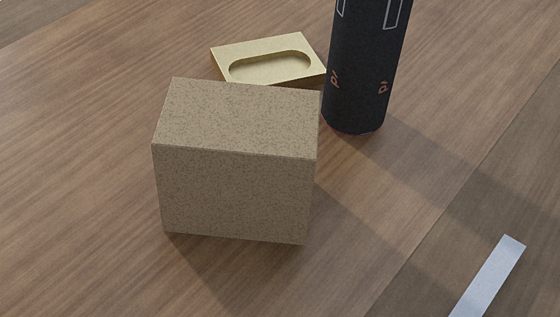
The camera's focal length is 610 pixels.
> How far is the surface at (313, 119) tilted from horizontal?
0 degrees
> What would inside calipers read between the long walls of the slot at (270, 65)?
0.032 metres
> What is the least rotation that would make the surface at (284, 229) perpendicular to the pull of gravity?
90 degrees
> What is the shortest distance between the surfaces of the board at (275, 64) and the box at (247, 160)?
0.075 metres
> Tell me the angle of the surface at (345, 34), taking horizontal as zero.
90 degrees
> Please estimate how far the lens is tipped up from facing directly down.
43 degrees
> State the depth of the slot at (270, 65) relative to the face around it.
0.006 metres
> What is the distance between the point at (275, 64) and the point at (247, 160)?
0.203 metres
